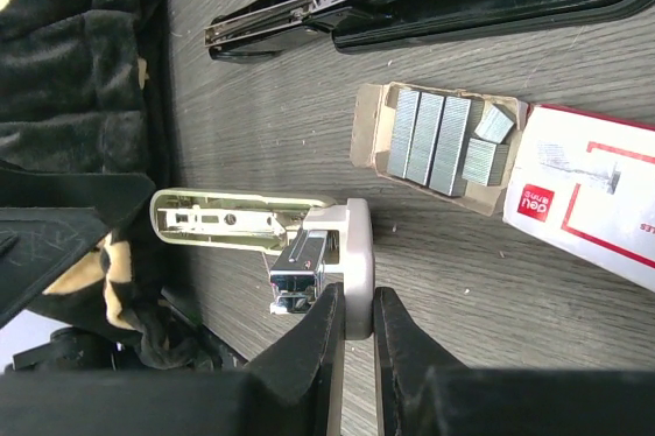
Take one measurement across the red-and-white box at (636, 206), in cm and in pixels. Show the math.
Actual span ≈ 3.9 cm
Edges: (622, 275), (653, 127)
Apparent span = √((653 − 622)² + (275 − 127)²) = 151 px
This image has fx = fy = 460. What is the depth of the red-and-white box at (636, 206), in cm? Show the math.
Depth = focal length × actual span / apparent span = 460 × 3.9 / 151 = 11.9 cm
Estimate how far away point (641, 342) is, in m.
0.132
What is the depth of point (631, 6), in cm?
12.2
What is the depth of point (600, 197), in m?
0.125
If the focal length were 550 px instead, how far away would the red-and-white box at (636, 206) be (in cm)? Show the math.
Depth = focal length × actual span / apparent span = 550 × 3.9 / 151 = 14.2 cm
